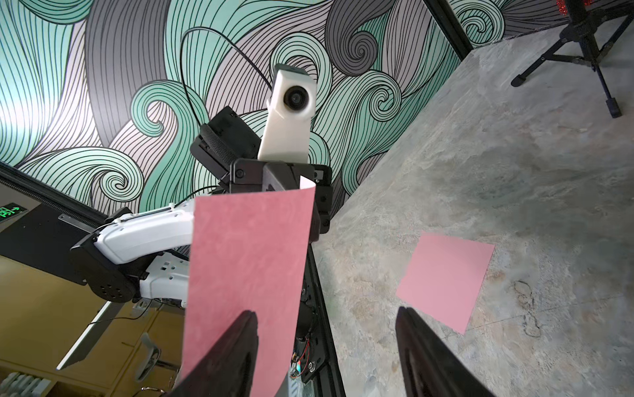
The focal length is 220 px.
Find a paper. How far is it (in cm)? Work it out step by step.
Location: (441, 283)
Endpoints: (429, 315), (457, 238)
Size in the image = √((457 − 429)² + (315 − 238)²) = 82 px
Physical size ≈ 11.7 cm
Depth = focal length × physical size / size in the image = 220 × 11.7 / 82 = 31.4 cm
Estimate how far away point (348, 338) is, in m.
0.41
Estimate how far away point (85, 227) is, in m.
0.62
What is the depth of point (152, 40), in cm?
52.9
